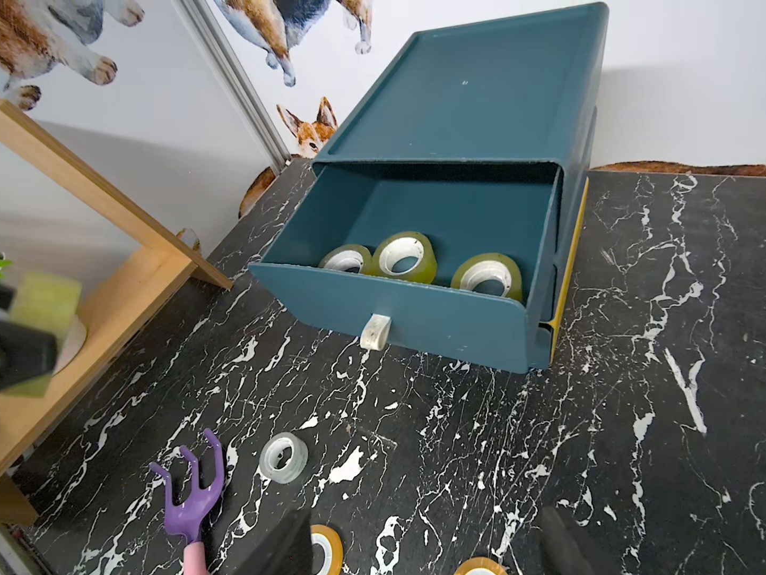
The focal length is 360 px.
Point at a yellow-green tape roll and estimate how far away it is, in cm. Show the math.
Location: (490, 266)
Endpoints: (459, 267), (521, 280)
Apparent span = sqrt((521 - 459)^2 + (280 - 267)^2) = 63 px
Actual span: about 4.3 cm
Depth = focal length * actual span / apparent span = 360 * 4.3 / 63 = 24.6 cm
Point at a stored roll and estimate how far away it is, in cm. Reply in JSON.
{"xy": [352, 257], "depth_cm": 29.2}
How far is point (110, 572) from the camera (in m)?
0.379
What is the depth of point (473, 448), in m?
0.351
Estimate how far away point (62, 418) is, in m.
0.529
